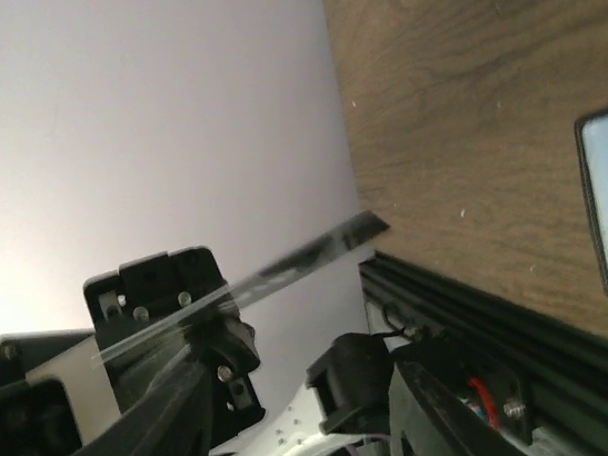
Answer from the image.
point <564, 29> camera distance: 24.5 centimeters
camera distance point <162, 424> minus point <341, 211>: -65.1 centimeters
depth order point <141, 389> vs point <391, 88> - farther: point <391, 88>
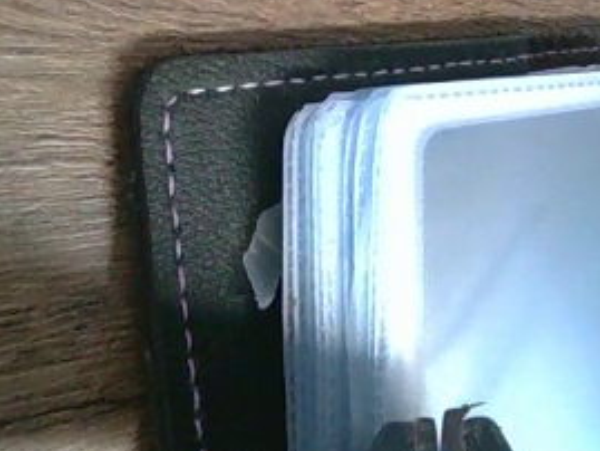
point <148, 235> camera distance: 8.2 centimeters
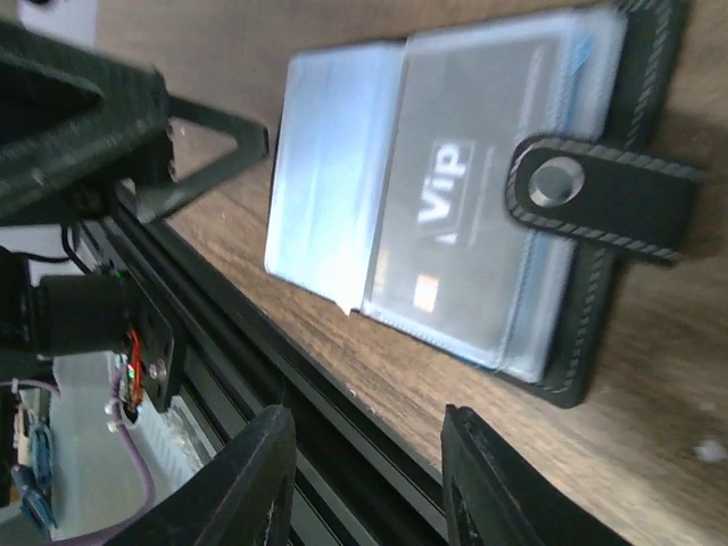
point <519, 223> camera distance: 10.0 centimeters
